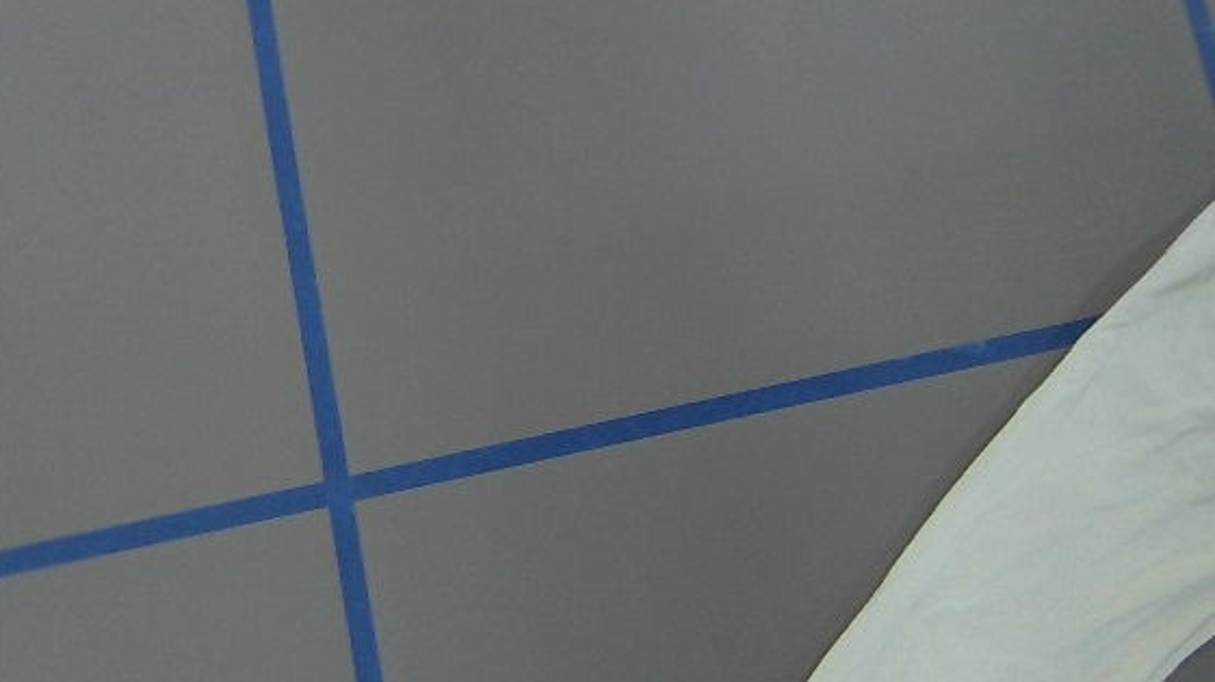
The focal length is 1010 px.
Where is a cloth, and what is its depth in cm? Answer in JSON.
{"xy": [1053, 589], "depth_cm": 39.6}
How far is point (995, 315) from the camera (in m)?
0.417
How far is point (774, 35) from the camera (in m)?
0.432
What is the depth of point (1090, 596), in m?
0.396
